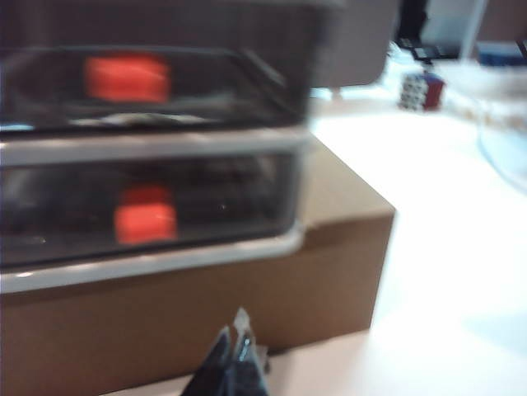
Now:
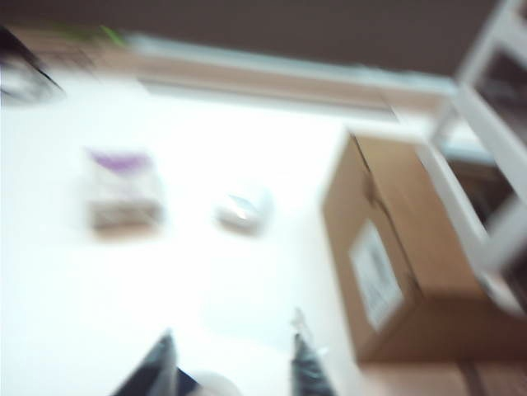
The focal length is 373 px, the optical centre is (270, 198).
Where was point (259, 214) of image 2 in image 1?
out of view
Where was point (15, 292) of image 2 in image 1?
out of view
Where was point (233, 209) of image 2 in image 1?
out of view
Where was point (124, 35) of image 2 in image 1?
out of view
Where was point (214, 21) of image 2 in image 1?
out of view
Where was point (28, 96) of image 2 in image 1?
out of view
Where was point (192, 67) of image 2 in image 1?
out of view
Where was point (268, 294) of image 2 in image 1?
out of view
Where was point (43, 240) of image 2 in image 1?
out of view
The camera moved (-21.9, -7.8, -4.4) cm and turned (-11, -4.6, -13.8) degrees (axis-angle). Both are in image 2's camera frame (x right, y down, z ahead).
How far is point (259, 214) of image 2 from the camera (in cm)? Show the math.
In image 1: out of view, so can't triangulate
Estimated depth ~ 32.3 cm
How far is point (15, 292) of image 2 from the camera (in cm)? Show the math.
In image 1: out of view, so can't triangulate
Estimated depth ~ 24.7 cm
